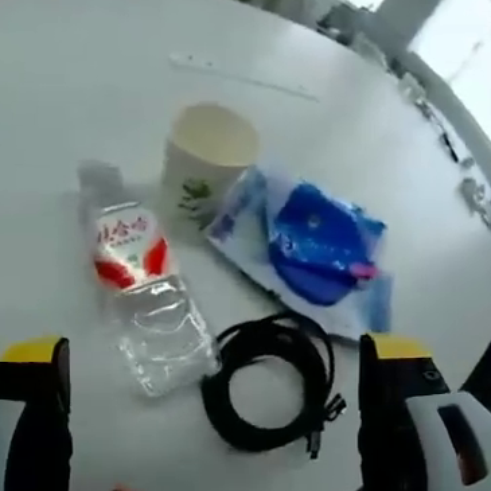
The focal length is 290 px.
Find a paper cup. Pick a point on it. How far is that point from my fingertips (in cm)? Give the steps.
Where the fingertips would meet: pixel (200, 330), depth: about 12.4 cm
Paper cup: pixel (211, 147), depth: about 20.8 cm
Forward = object depth - fingertip depth = 20.8 - 12.4 = 8.4 cm
Right of the fingertips: about 0.7 cm
Down from the fingertips: about -10.4 cm
Distance = sqrt(forward^2 + right^2 + down^2) = sqrt(8.4^2 + 0.7^2 + (-10.4)^2) = 13.4 cm
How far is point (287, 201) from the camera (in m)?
0.24
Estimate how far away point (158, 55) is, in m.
0.39
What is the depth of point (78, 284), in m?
0.19
